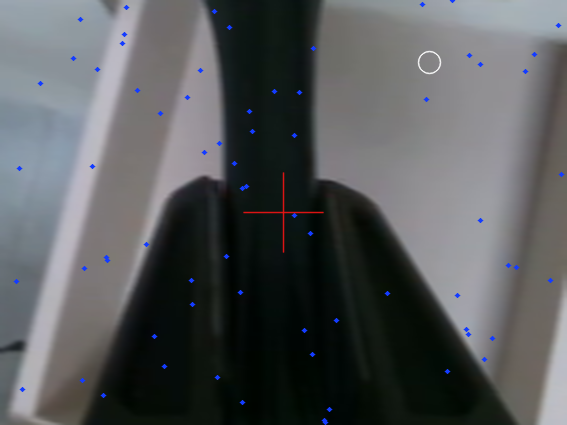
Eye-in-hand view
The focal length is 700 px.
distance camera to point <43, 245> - 103.8 cm
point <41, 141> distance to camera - 107.6 cm
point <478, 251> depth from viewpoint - 60.5 cm
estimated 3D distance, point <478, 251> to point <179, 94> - 29.2 cm
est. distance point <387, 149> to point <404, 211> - 5.6 cm
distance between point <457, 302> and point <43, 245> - 67.7 cm
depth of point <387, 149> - 61.8 cm
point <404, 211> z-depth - 61.1 cm
